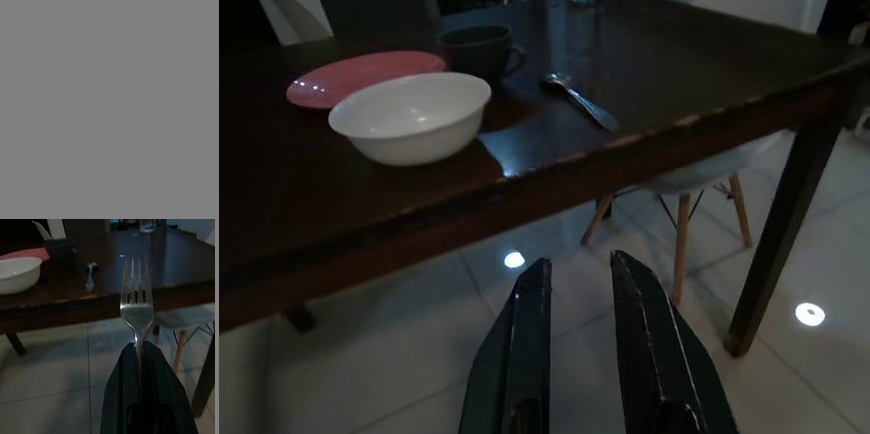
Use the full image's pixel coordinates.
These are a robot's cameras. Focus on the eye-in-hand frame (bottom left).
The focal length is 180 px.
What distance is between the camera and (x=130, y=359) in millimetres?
82

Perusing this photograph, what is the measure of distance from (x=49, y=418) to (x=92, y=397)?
0.217m

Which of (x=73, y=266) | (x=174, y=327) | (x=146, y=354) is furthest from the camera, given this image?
(x=174, y=327)

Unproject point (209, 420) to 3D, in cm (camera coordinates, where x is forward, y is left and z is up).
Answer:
(76.7, -44.9, -41.4)

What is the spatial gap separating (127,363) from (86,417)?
2.887ft

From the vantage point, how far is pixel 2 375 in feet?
3.697

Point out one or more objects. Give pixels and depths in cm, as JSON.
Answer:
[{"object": "fork", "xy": [137, 312], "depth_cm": 11.8}]

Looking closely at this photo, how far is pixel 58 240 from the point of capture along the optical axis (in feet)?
1.739

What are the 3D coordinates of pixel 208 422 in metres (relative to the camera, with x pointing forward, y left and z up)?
(0.762, -0.439, -0.419)

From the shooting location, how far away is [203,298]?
0.391m

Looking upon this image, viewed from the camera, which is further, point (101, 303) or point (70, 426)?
point (70, 426)

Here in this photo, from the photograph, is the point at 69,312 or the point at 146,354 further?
the point at 69,312

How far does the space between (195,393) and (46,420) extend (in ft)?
2.242

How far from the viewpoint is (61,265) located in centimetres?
50.5

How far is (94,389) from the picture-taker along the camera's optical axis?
963mm

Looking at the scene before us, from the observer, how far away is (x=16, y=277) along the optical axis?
14.42 inches

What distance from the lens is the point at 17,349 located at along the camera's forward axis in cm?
120.7

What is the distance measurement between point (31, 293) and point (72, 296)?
0.330 ft
